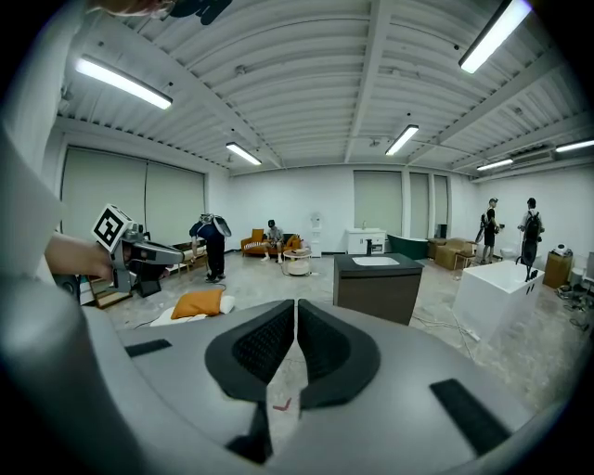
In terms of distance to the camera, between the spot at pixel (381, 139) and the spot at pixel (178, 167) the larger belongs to the spot at pixel (178, 167).
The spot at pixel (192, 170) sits 3.17m from the camera.
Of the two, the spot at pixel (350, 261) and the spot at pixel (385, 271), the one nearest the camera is the spot at pixel (385, 271).
